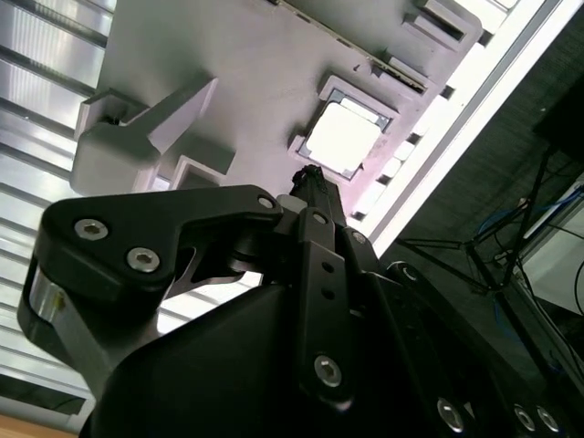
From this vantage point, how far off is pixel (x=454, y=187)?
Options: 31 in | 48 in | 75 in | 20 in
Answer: 48 in
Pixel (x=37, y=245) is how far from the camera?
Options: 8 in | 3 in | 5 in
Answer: 3 in
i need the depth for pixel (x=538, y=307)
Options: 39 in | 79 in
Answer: 39 in
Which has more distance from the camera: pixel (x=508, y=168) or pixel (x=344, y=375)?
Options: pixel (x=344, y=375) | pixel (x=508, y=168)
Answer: pixel (x=508, y=168)
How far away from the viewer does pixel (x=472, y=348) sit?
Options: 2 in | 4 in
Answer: 4 in
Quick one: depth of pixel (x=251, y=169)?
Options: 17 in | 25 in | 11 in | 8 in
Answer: 11 in
